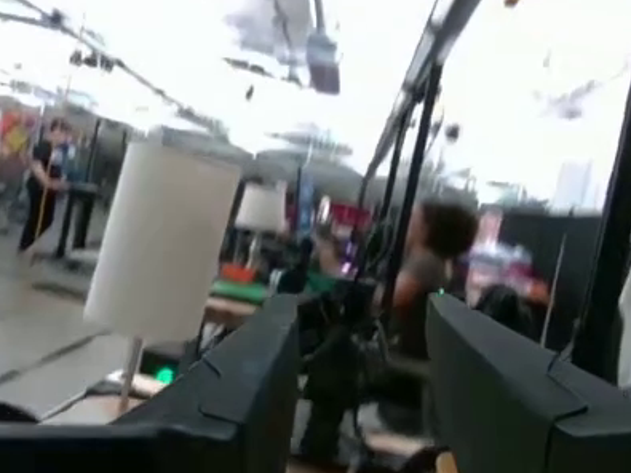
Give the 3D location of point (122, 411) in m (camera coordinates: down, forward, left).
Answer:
(0.249, 0.739, 0.275)

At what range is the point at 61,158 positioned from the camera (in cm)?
554.3

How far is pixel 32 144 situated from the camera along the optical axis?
5458 mm

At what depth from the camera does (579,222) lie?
3.954m

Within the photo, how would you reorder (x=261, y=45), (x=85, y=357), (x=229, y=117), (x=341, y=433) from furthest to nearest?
(x=229, y=117)
(x=261, y=45)
(x=85, y=357)
(x=341, y=433)

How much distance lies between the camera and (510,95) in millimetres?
4721

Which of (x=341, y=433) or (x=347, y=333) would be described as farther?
(x=341, y=433)

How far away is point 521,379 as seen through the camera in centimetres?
6.8

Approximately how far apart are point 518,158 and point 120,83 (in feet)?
13.581

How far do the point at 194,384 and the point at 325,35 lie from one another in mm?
4855

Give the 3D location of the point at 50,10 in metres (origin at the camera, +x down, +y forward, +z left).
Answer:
(-2.206, 5.006, 2.587)

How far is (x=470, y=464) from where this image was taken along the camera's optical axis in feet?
0.275

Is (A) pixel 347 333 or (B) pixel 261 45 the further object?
(B) pixel 261 45

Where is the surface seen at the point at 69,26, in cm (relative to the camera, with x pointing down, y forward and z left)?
(-211.9, 518.2, 248.1)

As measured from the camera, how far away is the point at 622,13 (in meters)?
3.403

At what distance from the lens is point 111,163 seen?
18.450 feet

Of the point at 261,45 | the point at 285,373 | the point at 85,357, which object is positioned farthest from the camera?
the point at 261,45

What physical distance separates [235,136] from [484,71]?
8.445 feet

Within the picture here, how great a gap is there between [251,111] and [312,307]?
5032 millimetres

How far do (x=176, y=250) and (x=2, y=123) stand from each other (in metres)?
5.717

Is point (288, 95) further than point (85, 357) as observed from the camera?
Yes

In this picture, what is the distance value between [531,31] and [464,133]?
115.7 cm

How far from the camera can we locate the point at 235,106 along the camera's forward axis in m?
5.498
